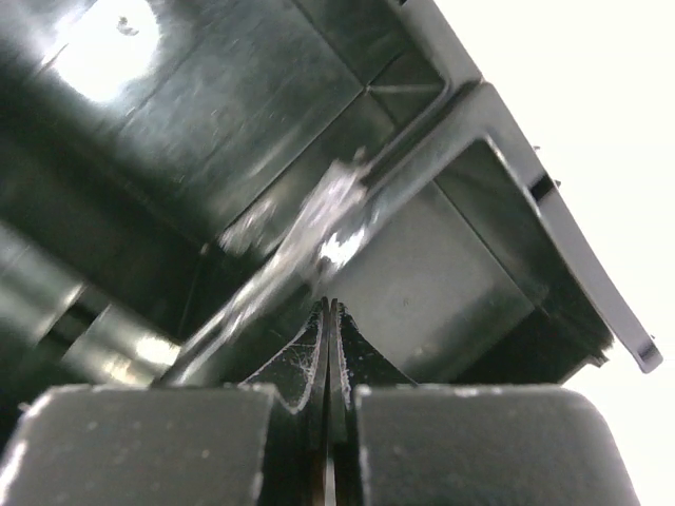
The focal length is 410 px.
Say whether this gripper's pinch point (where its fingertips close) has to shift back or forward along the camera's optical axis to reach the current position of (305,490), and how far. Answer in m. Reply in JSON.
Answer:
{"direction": "back", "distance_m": 0.088}

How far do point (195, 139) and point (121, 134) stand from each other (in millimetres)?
30

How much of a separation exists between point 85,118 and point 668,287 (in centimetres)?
32.9

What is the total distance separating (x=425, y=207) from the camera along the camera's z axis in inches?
7.90

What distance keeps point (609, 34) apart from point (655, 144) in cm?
6.7

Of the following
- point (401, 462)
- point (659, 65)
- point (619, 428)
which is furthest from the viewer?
point (619, 428)

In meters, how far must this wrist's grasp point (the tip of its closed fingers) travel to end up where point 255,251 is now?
0.06

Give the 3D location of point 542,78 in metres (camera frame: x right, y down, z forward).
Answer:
(0.096, -0.082, 0.190)

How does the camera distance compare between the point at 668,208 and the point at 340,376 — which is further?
the point at 668,208

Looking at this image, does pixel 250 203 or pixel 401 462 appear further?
pixel 250 203

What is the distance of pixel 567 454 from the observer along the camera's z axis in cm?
3.0

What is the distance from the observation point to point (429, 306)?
0.730 feet

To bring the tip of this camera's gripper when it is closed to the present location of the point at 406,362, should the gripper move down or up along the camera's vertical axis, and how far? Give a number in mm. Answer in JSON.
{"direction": "down", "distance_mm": 40}

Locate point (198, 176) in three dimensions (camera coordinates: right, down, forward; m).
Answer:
(-0.061, -0.034, 0.183)

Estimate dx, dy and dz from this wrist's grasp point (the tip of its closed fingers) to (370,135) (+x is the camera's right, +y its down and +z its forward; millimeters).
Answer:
(18, -74, 37)

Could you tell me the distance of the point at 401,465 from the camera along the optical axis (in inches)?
1.18

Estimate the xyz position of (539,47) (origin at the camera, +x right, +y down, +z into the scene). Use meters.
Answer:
(0.092, -0.093, 0.184)

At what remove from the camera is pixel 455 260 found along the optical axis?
21.5 cm

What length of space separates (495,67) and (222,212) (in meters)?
0.14

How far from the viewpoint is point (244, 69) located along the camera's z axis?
0.563 ft

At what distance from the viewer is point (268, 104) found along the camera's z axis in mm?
179

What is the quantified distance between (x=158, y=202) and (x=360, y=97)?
101 millimetres

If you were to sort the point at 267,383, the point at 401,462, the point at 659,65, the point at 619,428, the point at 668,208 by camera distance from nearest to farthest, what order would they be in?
the point at 401,462, the point at 267,383, the point at 659,65, the point at 668,208, the point at 619,428

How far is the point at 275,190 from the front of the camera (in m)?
0.19

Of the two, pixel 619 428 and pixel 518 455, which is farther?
pixel 619 428

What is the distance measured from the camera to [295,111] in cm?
18.1

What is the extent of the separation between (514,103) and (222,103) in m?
0.13
